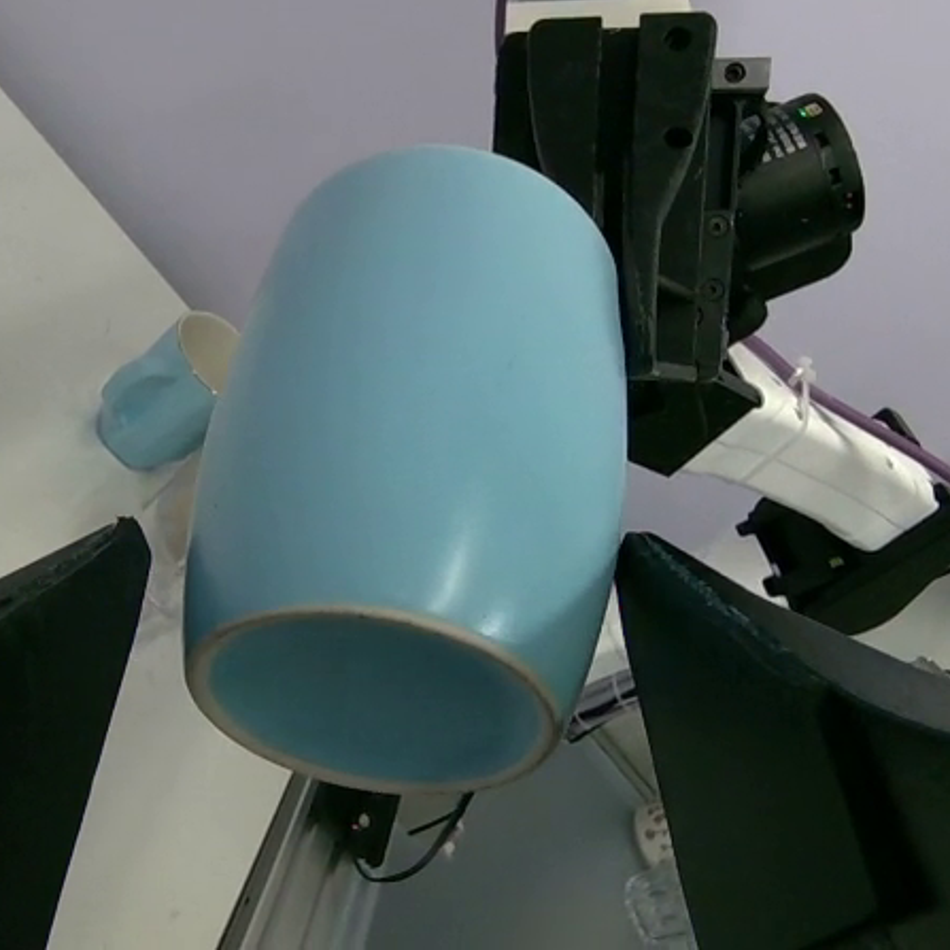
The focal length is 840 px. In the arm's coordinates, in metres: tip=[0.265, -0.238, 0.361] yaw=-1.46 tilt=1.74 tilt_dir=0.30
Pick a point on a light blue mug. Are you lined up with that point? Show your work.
Light blue mug: pixel (406, 526)
Going straight down, the gripper lands: left of the image
Gap right in the image ≈ -0.017 m, after correcting for the viewing angle (in raw pixels, the point is right of the landing spot)
Gap up in the image ≈ -0.027 m
Image right, in the arm's axes = (cos(yaw), sin(yaw)) = (cos(-1.46), sin(-1.46)) = (0.111, -0.994)
Image up, in the arm's axes = (-sin(yaw), cos(yaw)) = (0.994, 0.111)
Move = gap right · image right + gap up · image up = -0.017 · (0.111, -0.994) + (-0.027) · (0.994, 0.111) = (-0.029, 0.014) m
Target = tip + move = (0.265, -0.238) + (-0.029, 0.014) = (0.236, -0.224) m
Distance to move = √((-0.029)² + 0.014²) = 0.032 m
Lined up (within 0.02 m)? 0.032 ≥ 0.02, so no
